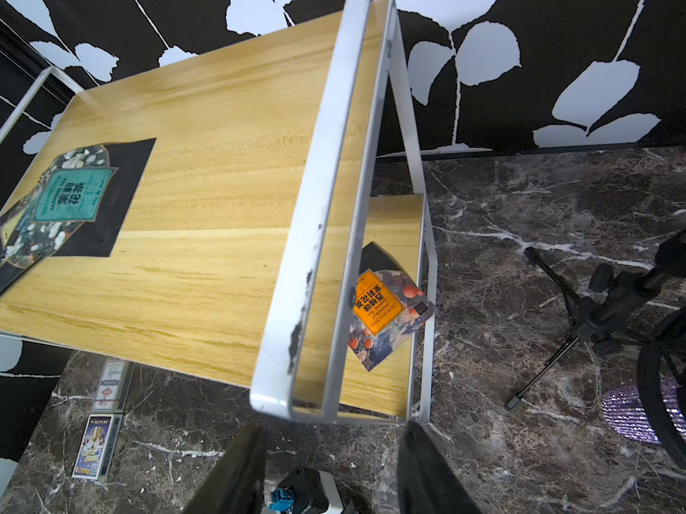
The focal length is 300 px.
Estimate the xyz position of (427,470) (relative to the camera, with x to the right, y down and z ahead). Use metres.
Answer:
(0.019, 0.046, 0.071)

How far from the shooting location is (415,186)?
30.6 centimetres

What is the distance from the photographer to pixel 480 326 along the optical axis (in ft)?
1.315

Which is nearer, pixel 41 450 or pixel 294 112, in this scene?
pixel 294 112

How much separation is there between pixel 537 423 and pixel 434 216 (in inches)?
10.98

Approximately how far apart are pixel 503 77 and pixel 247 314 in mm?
465

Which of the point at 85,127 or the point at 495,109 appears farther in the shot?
the point at 495,109

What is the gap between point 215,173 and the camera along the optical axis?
0.155m

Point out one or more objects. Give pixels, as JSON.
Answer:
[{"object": "small black tripod", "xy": [577, 319]}]

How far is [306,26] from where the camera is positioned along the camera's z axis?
183 mm

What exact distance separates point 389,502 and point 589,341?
0.289m

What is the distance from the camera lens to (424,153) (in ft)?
1.822

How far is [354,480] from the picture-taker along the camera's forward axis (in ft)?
1.218

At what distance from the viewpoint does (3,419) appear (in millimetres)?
532

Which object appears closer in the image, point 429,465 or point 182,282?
point 429,465

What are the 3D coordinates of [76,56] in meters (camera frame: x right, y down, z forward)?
(-0.486, -0.341, 0.526)

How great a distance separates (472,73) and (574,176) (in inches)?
7.74

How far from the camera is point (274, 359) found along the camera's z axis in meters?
0.075
